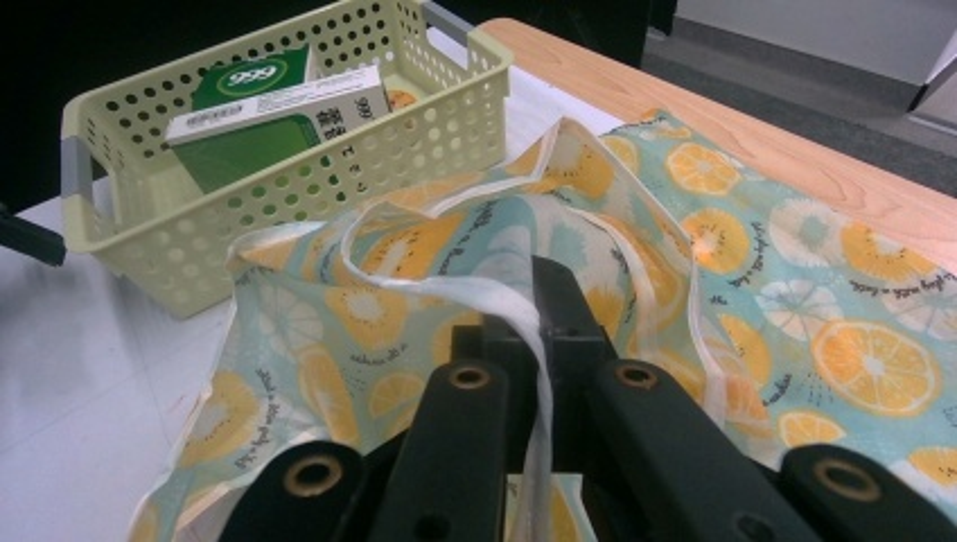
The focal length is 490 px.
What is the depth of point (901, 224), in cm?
32.7
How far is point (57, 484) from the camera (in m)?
0.267
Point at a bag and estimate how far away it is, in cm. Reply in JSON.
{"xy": [748, 290], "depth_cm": 28.2}
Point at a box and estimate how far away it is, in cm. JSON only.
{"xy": [231, 138], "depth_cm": 30.9}
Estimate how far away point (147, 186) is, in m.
0.429
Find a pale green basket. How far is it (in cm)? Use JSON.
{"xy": [161, 231], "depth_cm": 27.7}
